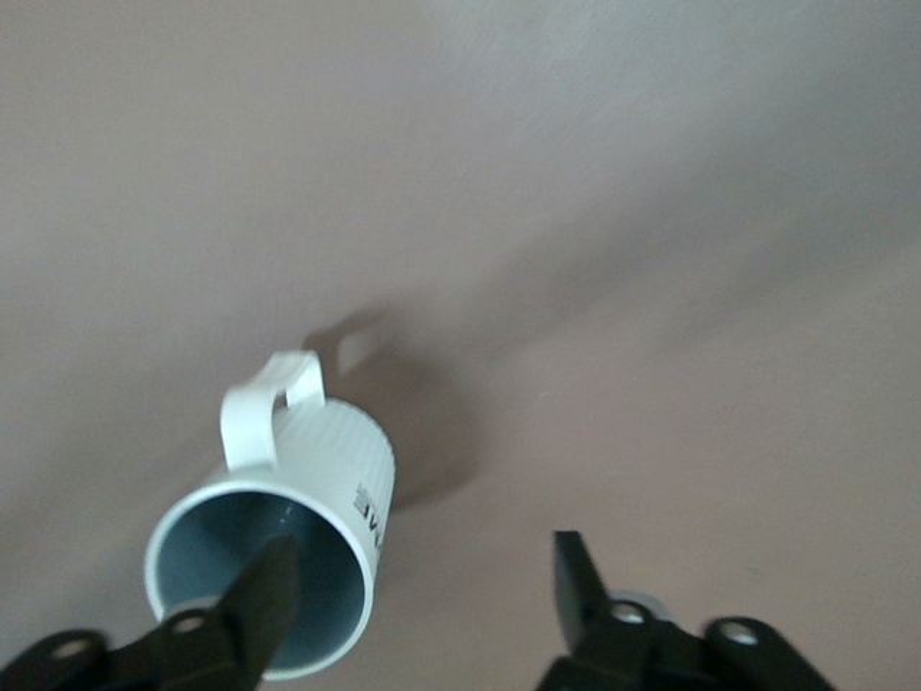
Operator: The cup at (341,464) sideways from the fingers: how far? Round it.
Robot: Left 3 cm.
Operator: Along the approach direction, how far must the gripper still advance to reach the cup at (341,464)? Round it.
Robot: 4 cm.
